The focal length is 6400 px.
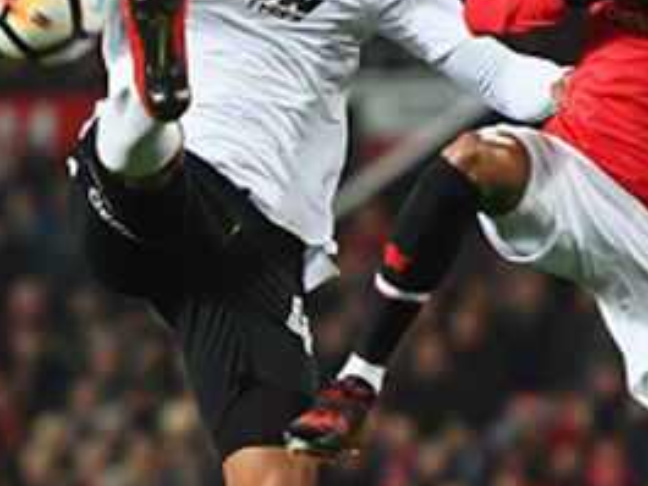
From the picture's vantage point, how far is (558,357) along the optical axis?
29.8m

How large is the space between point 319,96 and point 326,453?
5.51ft

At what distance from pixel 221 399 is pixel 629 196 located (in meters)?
1.18

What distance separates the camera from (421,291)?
50.0ft

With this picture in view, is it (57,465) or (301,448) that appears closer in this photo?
(301,448)

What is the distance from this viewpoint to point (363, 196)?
3278 cm

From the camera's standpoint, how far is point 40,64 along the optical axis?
1432cm

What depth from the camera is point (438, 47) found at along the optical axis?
16.1m

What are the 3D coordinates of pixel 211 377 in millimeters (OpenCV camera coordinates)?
(-265, 317, 15090)

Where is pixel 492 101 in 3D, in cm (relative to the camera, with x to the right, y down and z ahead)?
(42, -36, 1611)

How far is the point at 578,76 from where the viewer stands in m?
15.8

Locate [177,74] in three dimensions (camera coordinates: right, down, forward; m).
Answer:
(-0.32, -0.37, 14.09)

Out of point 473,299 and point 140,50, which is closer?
point 140,50

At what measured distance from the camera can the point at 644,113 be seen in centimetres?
1547

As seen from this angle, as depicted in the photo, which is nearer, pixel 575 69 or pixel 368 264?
pixel 575 69

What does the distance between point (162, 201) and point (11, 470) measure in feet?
53.7

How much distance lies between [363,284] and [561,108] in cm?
1552

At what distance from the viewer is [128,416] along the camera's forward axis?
31.2m

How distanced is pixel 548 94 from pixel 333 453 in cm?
176

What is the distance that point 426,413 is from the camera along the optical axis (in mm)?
29660

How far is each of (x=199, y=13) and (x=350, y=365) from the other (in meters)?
1.12
